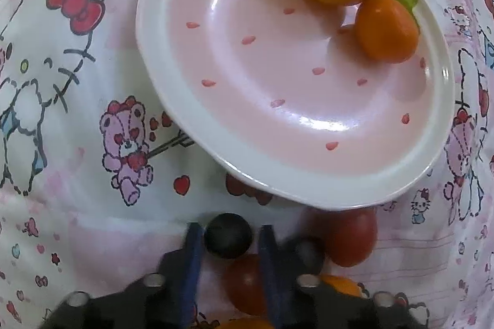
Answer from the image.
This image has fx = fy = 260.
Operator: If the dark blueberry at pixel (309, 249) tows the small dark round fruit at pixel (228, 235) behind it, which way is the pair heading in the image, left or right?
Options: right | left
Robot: right
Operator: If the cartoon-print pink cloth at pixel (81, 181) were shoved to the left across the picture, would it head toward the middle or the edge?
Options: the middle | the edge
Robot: the edge
